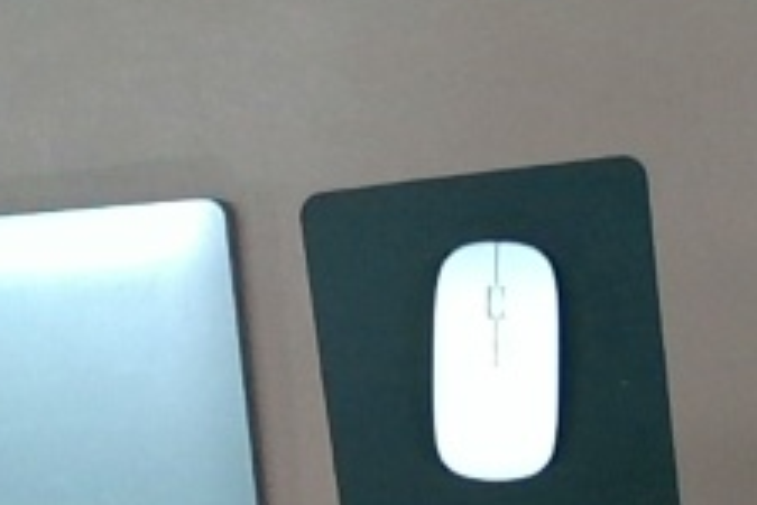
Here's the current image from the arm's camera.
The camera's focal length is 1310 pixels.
gripper opening for the white mouse = 57 millimetres
the white mouse long side = 112 millimetres
